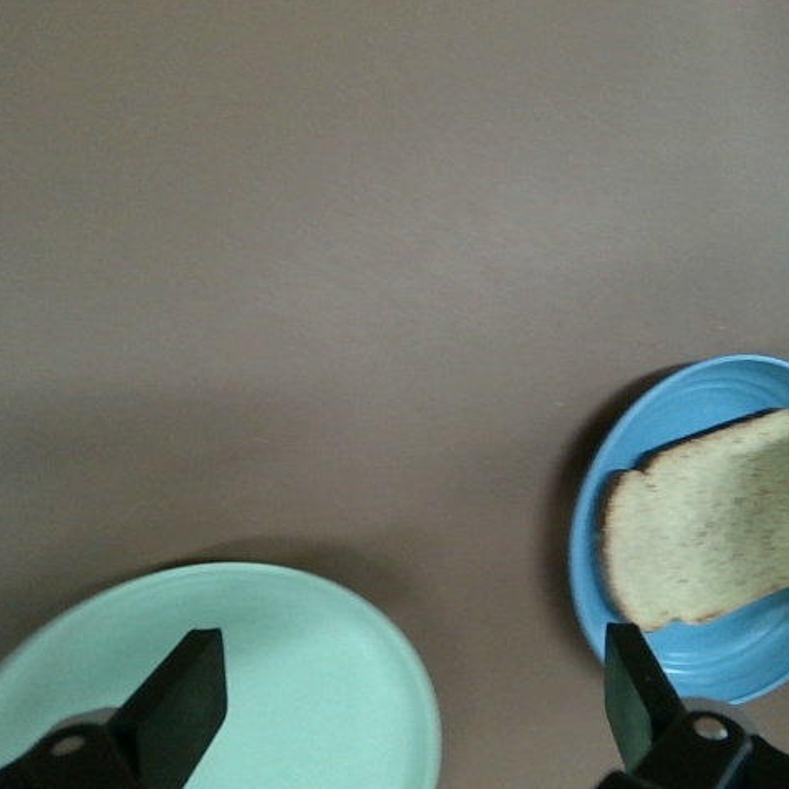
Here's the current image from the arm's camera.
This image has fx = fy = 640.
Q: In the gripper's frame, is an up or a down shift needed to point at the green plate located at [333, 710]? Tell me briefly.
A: It's down in the gripper's frame.
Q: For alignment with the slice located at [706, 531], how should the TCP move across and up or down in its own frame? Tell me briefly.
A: The gripper should go 14.7 centimetres right and 2.8 centimetres down.
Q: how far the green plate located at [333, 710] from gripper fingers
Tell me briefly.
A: Something like 17.6 centimetres.
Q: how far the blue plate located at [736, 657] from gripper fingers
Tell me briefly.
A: Something like 28.4 centimetres.
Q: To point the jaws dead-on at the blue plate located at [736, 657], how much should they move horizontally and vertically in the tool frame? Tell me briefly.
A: Move 17.2 centimetres right and 10.7 centimetres down.
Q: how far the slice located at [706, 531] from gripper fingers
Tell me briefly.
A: Something like 24.2 centimetres.
